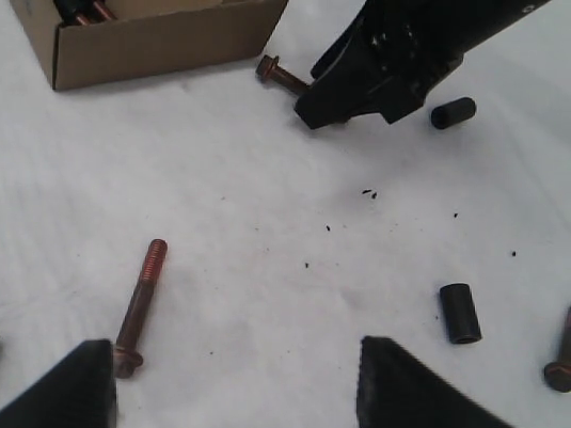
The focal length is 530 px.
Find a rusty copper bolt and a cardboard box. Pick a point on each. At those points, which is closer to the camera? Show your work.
Rusty copper bolt: pixel (128, 360), depth ≈ 24.0 cm
Cardboard box: pixel (157, 36), depth ≈ 30.5 cm
Compare the depths: 24.0 < 30.5
Answer: rusty copper bolt
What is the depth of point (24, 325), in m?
0.246
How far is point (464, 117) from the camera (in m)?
0.410
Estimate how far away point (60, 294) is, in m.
0.257
